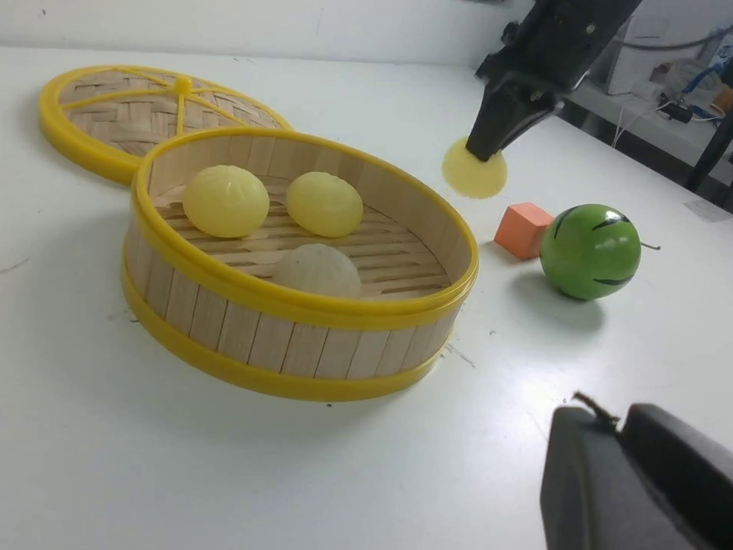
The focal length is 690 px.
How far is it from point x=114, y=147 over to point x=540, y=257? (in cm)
34.9 centimeters
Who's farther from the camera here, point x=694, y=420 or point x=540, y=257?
point x=540, y=257
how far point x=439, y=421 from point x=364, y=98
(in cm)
54.7 centimeters
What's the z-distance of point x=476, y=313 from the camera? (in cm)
51.3 centimeters
